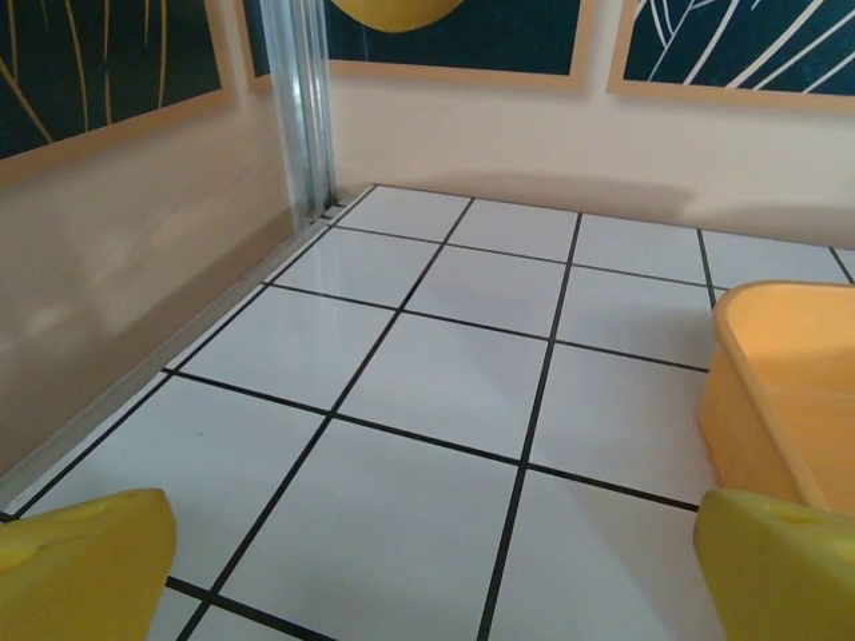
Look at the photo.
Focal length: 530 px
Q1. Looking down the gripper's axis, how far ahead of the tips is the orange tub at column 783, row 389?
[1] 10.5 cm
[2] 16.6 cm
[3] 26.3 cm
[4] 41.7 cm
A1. 2

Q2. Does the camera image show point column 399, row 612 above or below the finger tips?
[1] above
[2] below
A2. 2

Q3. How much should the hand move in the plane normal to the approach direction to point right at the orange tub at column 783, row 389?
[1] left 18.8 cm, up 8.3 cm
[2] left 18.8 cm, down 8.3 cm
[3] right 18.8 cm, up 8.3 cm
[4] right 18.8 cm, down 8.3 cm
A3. 4

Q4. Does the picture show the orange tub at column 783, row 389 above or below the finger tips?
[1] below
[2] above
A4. 2

